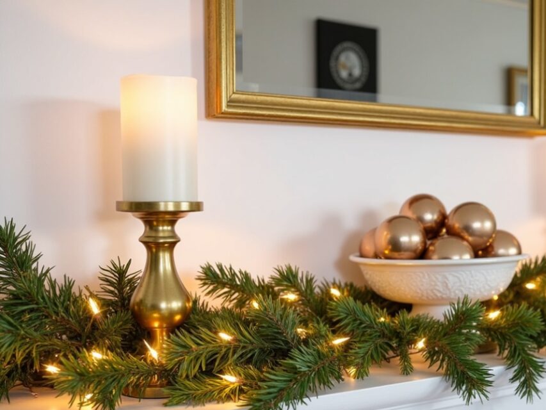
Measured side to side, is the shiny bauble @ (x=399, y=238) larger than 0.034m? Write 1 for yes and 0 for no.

1

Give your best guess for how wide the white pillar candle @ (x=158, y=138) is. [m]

0.09m.

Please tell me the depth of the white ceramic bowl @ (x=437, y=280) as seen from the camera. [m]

1.51m.

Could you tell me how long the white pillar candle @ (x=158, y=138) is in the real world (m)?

0.15m.

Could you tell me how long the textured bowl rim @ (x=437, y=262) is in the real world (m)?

0.25m.

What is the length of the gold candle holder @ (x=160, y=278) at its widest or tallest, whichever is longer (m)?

0.24m.

